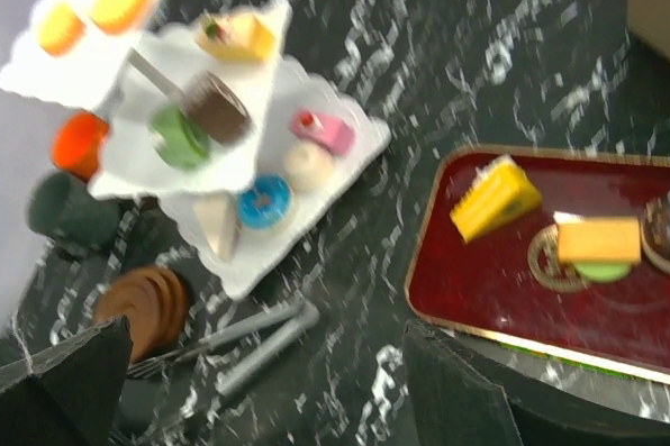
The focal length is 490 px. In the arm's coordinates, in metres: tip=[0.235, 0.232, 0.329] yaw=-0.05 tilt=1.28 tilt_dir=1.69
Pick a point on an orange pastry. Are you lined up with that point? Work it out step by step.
Orange pastry: at (61, 30)
Going straight down, the gripper lands at: (462, 408)
Gap right in the image ≈ -0.214 m
Gap up in the image ≈ 0.274 m
Image right, in the arm's axes = (cos(yaw), sin(yaw)) = (cos(-0.05), sin(-0.05)) = (0.999, -0.050)
Image up, in the arm's axes = (-sin(yaw), cos(yaw)) = (0.050, 0.999)
Move = gap right × image right + gap up × image up = -0.214 × (0.999, -0.050) + 0.274 × (0.050, 0.999) = (-0.200, 0.284) m
Target = tip + move = (0.235, 0.232) + (-0.200, 0.284) = (0.035, 0.516) m
Distance to move = √((-0.200)² + 0.284²) = 0.347 m
Lined up (within 0.02 m)? 0.347 ≥ 0.02, so no
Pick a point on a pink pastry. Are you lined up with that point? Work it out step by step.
Pink pastry: at (318, 127)
Going straight down, the gripper lands at: (462, 408)
Gap right in the image ≈ -0.102 m
Gap up in the image ≈ 0.290 m
Image right, in the arm's axes = (cos(yaw), sin(yaw)) = (cos(-0.05), sin(-0.05)) = (0.999, -0.050)
Image up, in the arm's axes = (-sin(yaw), cos(yaw)) = (0.050, 0.999)
Move = gap right × image right + gap up × image up = -0.102 × (0.999, -0.050) + 0.290 × (0.050, 0.999) = (-0.087, 0.295) m
Target = tip + move = (0.235, 0.232) + (-0.087, 0.295) = (0.148, 0.527) m
Distance to move = √((-0.087)² + 0.295²) = 0.308 m
Lined up (within 0.02 m)? 0.308 ≥ 0.02, so no
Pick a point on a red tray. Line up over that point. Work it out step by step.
Red tray: at (657, 328)
Going straight down, the gripper lands at: (462, 408)
Gap right in the image ≈ 0.147 m
Gap up in the image ≈ 0.049 m
Image right, in the arm's axes = (cos(yaw), sin(yaw)) = (cos(-0.05), sin(-0.05)) = (0.999, -0.050)
Image up, in the arm's axes = (-sin(yaw), cos(yaw)) = (0.050, 0.999)
Move = gap right × image right + gap up × image up = 0.147 × (0.999, -0.050) + 0.049 × (0.050, 0.999) = (0.149, 0.042) m
Target = tip + move = (0.235, 0.232) + (0.149, 0.042) = (0.384, 0.274) m
Distance to move = √(0.149² + 0.042²) = 0.155 m
Lined up before moving (within 0.02 m)? 0.155 ≥ 0.02, so no
